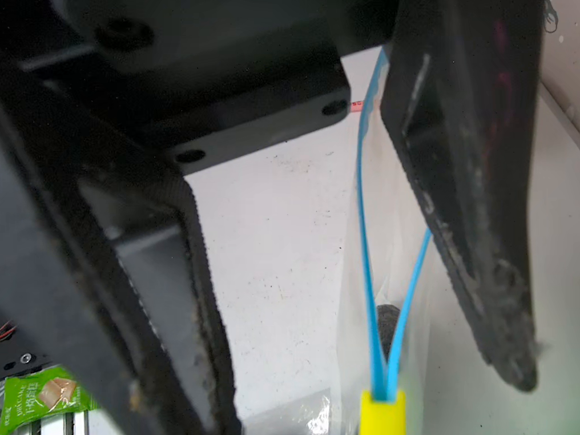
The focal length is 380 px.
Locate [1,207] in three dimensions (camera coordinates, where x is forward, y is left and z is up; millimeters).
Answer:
(62, 37, 1)

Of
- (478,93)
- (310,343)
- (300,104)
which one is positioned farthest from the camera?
(310,343)

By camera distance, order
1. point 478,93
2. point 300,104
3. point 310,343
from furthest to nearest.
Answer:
point 310,343 > point 300,104 > point 478,93

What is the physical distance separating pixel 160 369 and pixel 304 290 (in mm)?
411

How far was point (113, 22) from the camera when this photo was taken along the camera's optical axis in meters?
0.065

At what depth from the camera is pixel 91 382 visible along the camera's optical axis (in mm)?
65

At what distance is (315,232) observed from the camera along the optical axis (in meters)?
0.508

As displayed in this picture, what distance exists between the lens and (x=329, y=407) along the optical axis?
40.4 cm

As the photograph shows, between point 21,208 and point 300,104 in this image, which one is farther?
point 300,104

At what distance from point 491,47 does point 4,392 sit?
54.0 cm

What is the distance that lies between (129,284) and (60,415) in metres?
0.463

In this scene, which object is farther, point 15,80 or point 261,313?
point 261,313

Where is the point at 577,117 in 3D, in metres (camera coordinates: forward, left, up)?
(0.556, -0.478, 0.157)

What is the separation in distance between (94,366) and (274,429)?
386 millimetres

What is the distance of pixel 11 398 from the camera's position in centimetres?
44.9

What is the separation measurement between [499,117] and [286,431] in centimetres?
40.9

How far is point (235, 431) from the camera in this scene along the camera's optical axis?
81 millimetres

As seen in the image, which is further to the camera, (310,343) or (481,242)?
(310,343)

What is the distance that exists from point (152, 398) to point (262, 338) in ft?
1.314

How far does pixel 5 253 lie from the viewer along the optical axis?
0.063 m

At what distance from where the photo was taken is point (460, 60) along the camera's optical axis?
0.190 ft

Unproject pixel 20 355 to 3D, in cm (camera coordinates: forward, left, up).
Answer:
(47.3, 27.0, -13.5)

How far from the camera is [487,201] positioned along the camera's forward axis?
0.199ft
